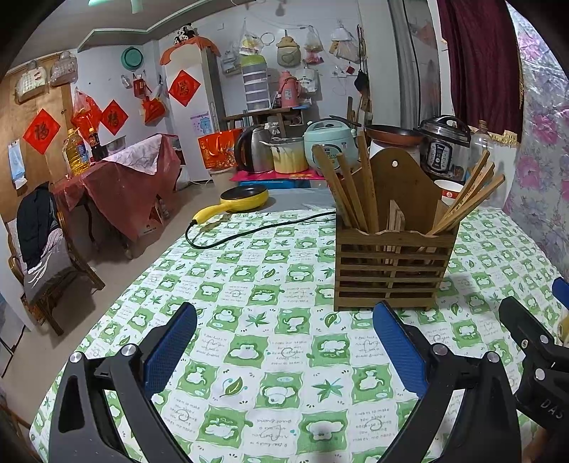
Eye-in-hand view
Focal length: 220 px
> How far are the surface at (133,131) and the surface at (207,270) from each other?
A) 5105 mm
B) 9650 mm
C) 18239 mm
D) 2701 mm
D) 2701 mm
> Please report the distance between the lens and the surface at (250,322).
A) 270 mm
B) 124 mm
A) 270 mm
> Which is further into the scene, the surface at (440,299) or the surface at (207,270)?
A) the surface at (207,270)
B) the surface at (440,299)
A) the surface at (207,270)
